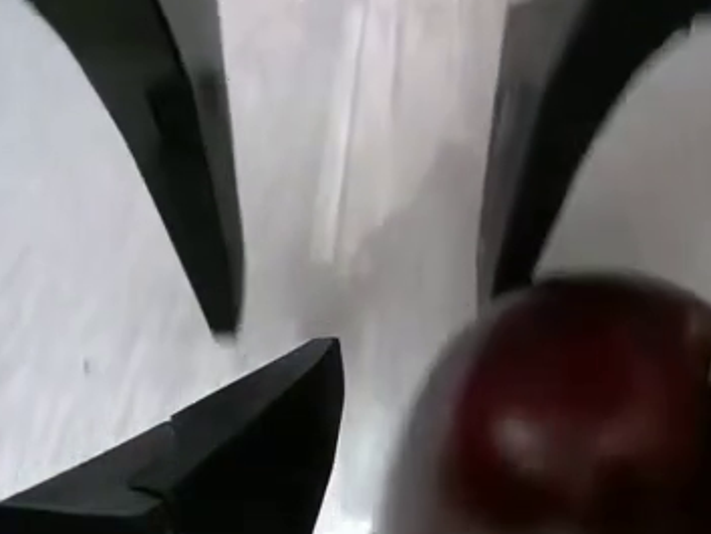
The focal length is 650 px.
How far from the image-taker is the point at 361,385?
0.175m

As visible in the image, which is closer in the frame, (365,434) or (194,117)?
(194,117)

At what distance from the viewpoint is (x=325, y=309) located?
0.187 meters

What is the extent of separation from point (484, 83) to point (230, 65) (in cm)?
8.6

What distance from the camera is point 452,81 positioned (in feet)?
0.704

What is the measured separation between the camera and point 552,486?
3.46 inches

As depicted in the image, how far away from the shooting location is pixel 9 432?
185 millimetres

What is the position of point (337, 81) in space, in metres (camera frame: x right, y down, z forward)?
(-0.005, -0.062, 0.221)

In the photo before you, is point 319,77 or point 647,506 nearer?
point 647,506

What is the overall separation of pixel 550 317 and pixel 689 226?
0.106 meters

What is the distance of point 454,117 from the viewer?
208 mm

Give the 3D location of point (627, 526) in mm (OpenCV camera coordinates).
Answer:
(37, 36, 85)

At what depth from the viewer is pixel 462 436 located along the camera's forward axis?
9.8 centimetres

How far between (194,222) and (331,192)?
85mm

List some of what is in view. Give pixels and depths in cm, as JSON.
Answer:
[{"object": "fruit", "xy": [591, 432], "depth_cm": 8.8}]

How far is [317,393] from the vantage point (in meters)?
0.096

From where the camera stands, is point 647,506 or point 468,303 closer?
point 647,506

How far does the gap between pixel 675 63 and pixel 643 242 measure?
72 millimetres
